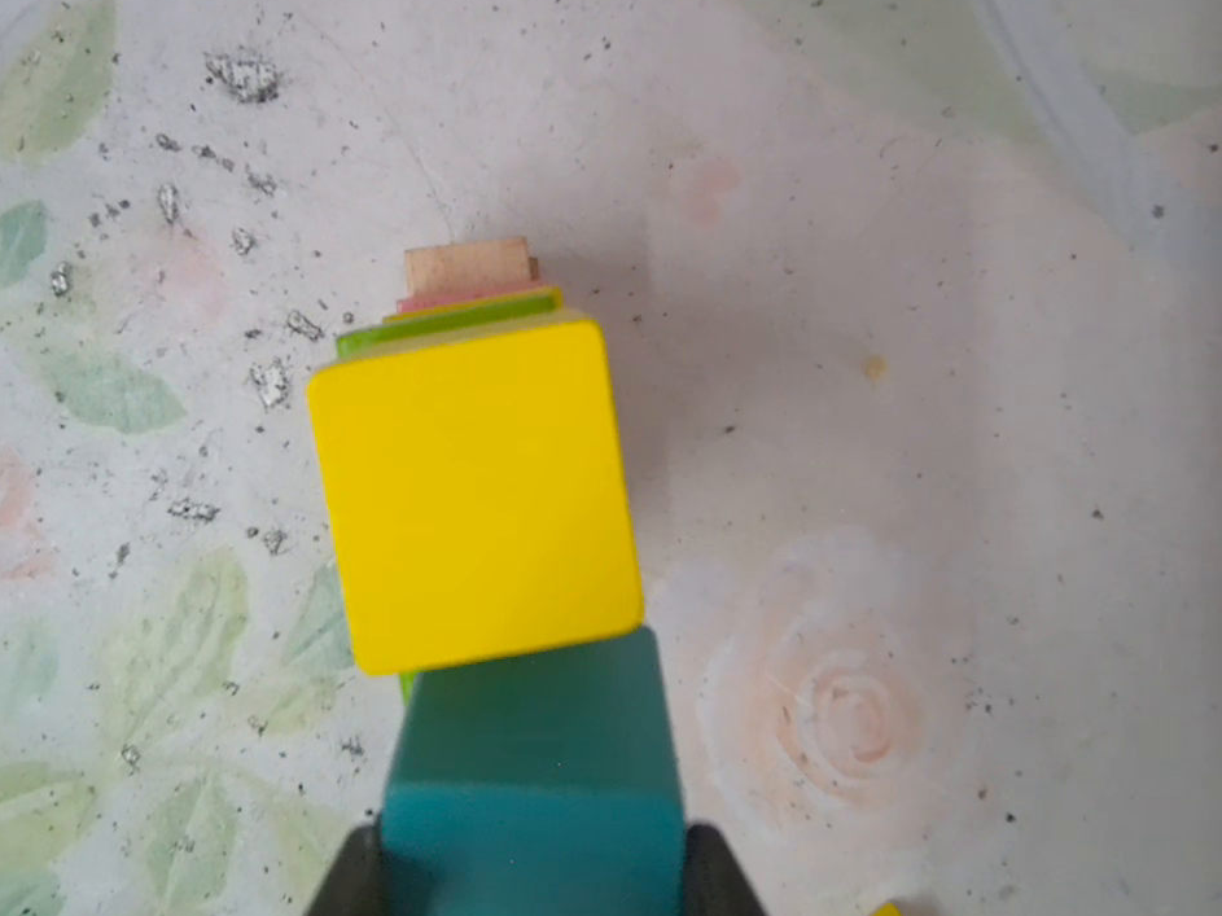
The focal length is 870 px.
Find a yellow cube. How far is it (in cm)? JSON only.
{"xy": [468, 426], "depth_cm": 8.5}
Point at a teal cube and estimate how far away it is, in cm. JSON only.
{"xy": [537, 822], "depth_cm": 8.5}
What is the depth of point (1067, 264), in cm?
21.8
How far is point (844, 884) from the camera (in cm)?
23.4
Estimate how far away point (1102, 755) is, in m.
0.231
